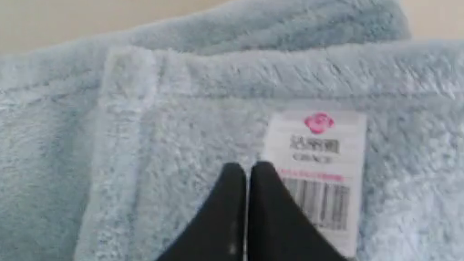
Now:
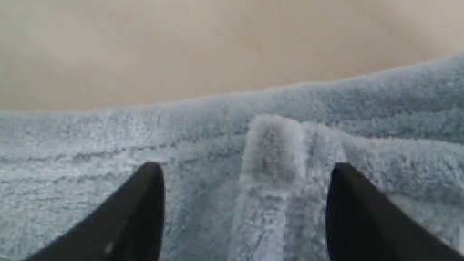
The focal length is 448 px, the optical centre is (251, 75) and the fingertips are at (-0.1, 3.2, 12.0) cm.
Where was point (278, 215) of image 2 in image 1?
[132, 125]
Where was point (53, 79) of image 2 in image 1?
out of view
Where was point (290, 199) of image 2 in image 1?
[143, 112]
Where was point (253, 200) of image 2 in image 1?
[109, 115]
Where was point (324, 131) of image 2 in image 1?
[172, 55]
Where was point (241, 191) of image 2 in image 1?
[99, 111]
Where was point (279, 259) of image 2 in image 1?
[134, 159]
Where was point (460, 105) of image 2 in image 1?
[280, 21]
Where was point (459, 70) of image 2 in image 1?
out of view
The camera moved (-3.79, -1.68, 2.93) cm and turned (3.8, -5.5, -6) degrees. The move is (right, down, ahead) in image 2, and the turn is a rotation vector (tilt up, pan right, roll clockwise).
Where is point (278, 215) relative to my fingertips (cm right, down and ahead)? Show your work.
Same point in image 1: (132, 125)
Lens distortion: small
With the camera's turn undone = (132, 125) rotated by (-3.8, 5.5, 6) degrees = (170, 144)
Disparity in x = 170 - 278 = -108 px
Pixels from centre = 170 - 251 = -81 px
Depth = (focal length * move right - pixels from centre * move ahead) / disparity = (448 * (-3.79) - (-81) * 2.93) / (-108) = (-1697.92 - (-237.33)) / (-108) = -1460.59 / (-108) = 13.5 cm
Right of the camera = (x - centre x) * depth / focal length = (278 - 251) * 13.5 / 448 = 0.8 cm
Down from the camera = (y - centre y) * depth / focal length = (215 - 75) * 13.5 / 448 = 4.2 cm
From the fingertips = (right, down, depth) - fingertips = (0.8, 4.2, 13.5) - (-0.1, 3.2, 12.0) = (0.9, 1.0, 1.5) cm
Between the fingers? maybe
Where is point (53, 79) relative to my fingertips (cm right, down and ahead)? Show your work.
Same point in image 1: out of view, so can't triangulate
Depth ~ 16.4 cm
Right of the camera = (x - centre x) * depth / focal length = (53 - 251) * 16.4 / 448 = -7.2 cm
Down from the camera = (y - centre y) * depth / focal length = (79 - 75) * 16.4 / 448 = 0.1 cm
From the fingertips = (right, down, depth) - fingertips = (-7.2, 0.1, 16.4) - (-0.1, 3.2, 12.0) = (-7.1, -3.1, 4.4) cm
Between the fingers? no
